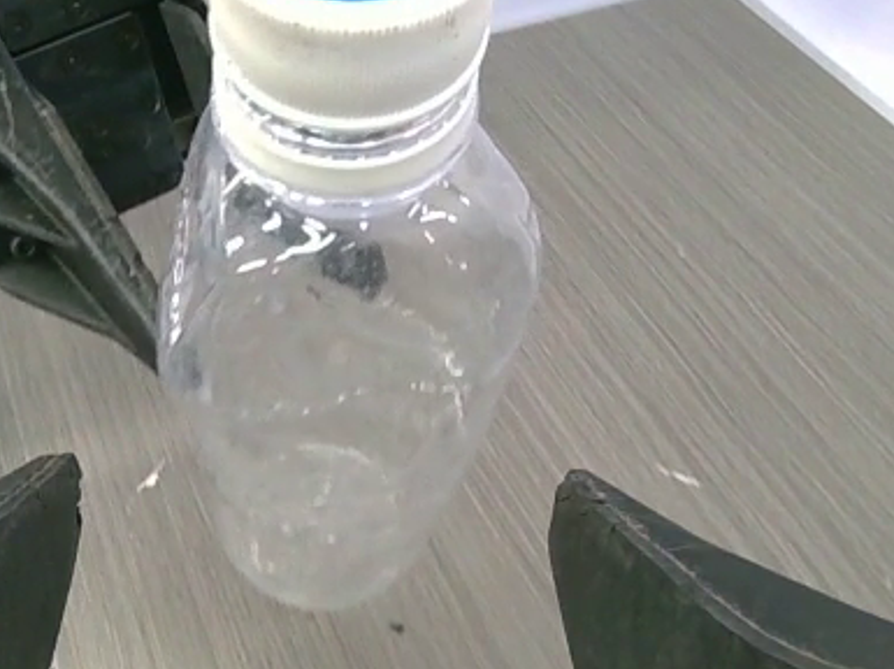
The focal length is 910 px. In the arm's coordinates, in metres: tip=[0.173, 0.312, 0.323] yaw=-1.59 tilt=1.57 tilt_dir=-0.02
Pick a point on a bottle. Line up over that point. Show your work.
Bottle: pixel (351, 284)
Where the gripper would land: (309, 485)
Gap right in the picture ≈ 0.007 m
Gap up in the picture ≈ 0.005 m
Picture right, in the arm's axes = (cos(yaw), sin(yaw)) = (cos(-1.59), sin(-1.59)) = (-0.019, -1.000)
Picture up, in the arm's axes = (-sin(yaw), cos(yaw)) = (1.000, -0.019)
Move = gap right × picture right + gap up × picture up = 0.007 × (-0.019, -1.000) + 0.005 × (1.000, -0.019) = (0.005, -0.007) m
Goal = tip + move = (0.173, 0.312) + (0.005, -0.007) = (0.178, 0.305) m
Distance to move = √(0.005² + (-0.007)²) = 0.009 m
Already lined up (within 0.02 m)? 0.009 < 0.02, so yes
